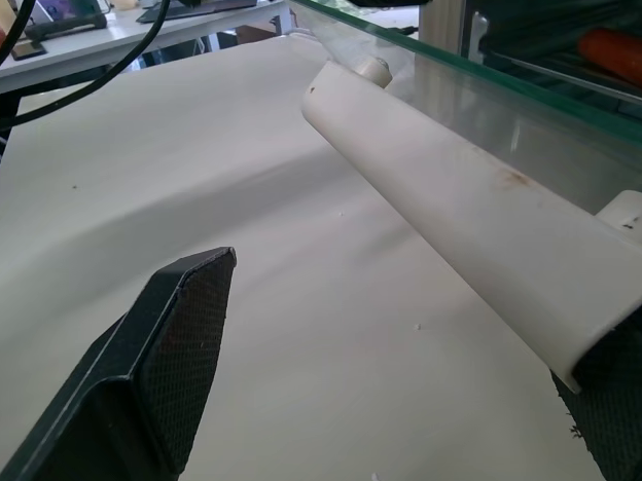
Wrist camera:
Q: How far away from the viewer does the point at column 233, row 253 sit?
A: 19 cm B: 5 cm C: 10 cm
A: C
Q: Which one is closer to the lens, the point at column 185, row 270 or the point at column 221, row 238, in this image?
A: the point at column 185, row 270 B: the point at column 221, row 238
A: A
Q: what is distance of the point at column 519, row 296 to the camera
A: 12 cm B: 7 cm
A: B
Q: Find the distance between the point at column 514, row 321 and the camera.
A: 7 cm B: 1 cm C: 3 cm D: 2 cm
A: A
